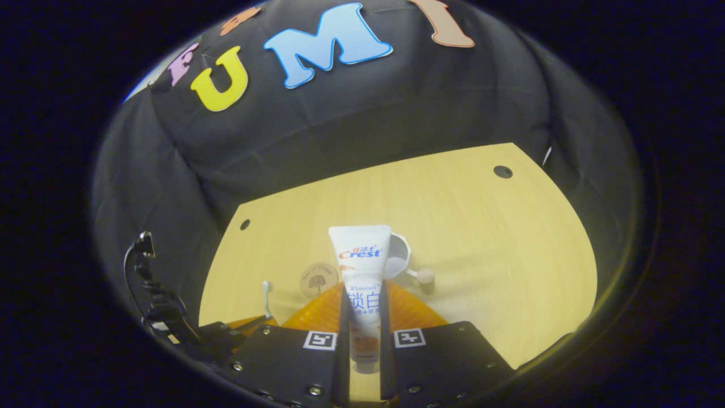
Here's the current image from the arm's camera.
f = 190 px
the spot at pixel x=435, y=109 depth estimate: 446 millimeters
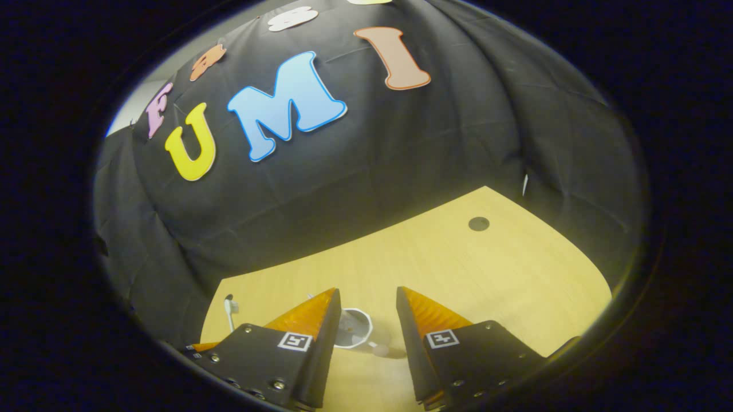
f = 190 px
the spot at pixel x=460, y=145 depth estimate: 516 millimeters
